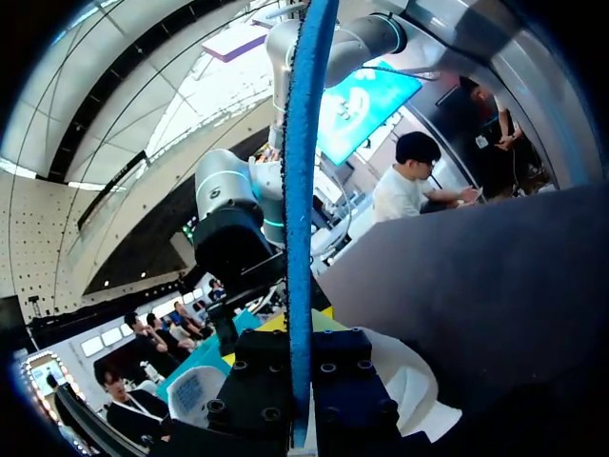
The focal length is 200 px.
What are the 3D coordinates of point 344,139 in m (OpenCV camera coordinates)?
(0.336, -0.752, 1.476)

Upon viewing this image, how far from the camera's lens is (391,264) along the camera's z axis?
1.467 feet

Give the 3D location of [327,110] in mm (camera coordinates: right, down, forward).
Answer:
(203, -1001, 1430)

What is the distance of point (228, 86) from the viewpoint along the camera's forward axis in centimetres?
391.7

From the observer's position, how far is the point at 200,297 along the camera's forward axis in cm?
664.7

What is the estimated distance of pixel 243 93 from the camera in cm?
436.2

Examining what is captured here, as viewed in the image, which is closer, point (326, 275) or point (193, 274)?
point (326, 275)

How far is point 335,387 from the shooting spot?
0.06m

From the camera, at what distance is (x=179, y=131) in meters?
4.21

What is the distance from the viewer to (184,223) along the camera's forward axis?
6.20m

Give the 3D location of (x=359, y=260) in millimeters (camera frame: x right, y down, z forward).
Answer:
(196, 96, 684)

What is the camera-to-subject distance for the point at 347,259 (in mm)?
822

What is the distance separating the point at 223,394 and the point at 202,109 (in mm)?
5840

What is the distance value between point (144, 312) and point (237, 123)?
6.77m

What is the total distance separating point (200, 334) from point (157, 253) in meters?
5.02

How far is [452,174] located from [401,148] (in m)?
0.90

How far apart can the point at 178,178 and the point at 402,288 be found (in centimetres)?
613.5

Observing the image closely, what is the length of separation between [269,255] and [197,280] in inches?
304.32

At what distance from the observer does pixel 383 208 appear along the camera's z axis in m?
1.10

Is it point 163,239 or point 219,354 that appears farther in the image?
point 163,239

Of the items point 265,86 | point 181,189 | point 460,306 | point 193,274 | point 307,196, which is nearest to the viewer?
point 307,196

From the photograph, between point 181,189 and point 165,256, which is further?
point 165,256

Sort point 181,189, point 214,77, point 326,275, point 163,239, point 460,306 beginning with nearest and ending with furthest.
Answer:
point 460,306, point 326,275, point 214,77, point 181,189, point 163,239
